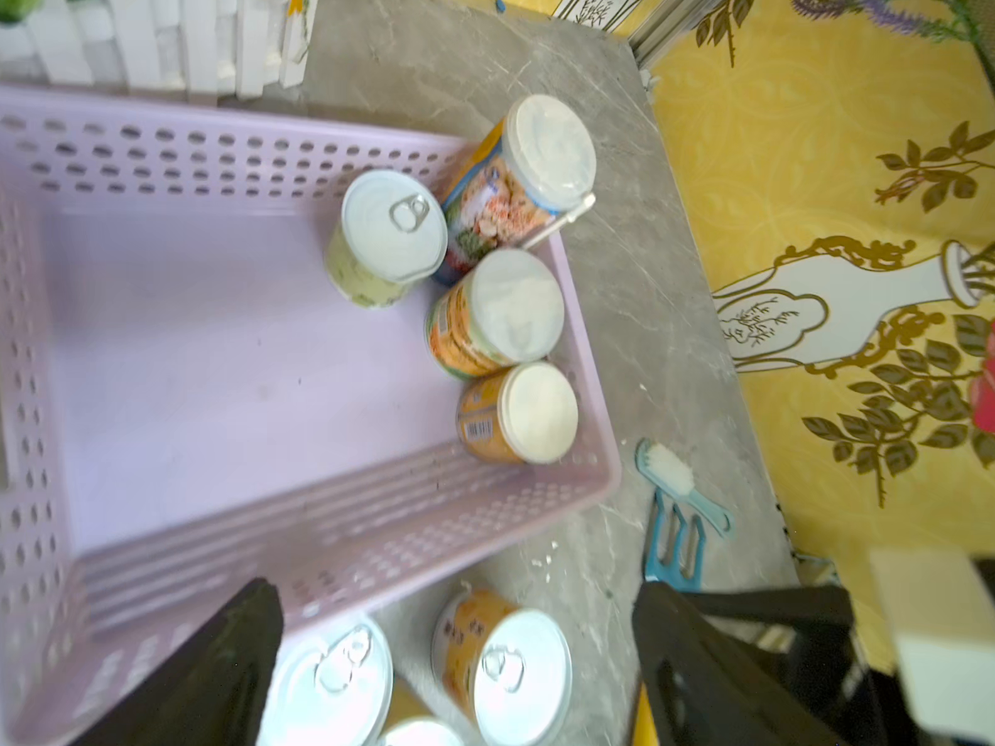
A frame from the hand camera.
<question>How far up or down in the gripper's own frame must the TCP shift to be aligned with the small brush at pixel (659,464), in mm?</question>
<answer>down 190 mm</answer>
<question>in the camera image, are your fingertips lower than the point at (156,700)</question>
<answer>no</answer>
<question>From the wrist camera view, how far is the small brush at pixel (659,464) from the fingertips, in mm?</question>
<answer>roughly 399 mm</answer>
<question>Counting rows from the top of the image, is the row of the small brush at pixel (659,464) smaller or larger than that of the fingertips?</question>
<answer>smaller</answer>
